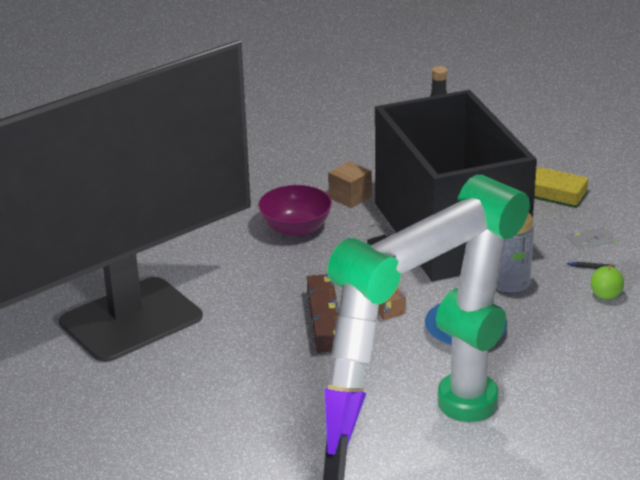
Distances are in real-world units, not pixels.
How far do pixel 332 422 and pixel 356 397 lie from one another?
0.218ft

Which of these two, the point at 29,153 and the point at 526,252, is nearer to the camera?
the point at 29,153

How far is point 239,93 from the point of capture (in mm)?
2472

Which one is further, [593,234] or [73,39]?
[73,39]

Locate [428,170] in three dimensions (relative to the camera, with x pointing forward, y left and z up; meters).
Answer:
(2.530, -0.193, 0.124)

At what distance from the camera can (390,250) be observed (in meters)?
2.088

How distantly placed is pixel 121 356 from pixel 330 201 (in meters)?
0.555

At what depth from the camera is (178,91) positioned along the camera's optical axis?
2387 millimetres

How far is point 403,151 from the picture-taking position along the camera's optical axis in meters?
2.634

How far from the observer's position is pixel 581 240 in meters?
2.729

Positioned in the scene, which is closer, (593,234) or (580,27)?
(593,234)

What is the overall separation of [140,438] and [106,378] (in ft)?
0.570

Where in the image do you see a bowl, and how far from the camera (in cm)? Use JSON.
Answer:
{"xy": [295, 209], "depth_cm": 282.6}

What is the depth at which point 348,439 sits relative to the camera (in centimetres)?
210.7

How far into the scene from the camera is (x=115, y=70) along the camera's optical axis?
3.414 meters

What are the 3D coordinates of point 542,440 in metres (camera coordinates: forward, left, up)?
(2.242, -0.351, -0.317)

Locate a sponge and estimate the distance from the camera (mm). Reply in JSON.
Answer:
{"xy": [560, 187], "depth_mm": 2830}

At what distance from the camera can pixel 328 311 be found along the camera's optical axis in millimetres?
2488

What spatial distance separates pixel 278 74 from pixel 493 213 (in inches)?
53.62
